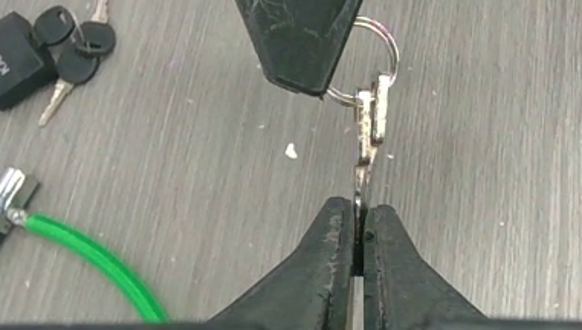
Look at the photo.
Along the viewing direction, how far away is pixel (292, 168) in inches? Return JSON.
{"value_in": 16.3}

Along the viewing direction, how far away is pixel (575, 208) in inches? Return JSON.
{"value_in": 14.2}

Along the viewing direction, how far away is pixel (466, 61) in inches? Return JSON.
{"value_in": 16.1}

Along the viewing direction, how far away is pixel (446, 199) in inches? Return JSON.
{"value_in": 15.0}

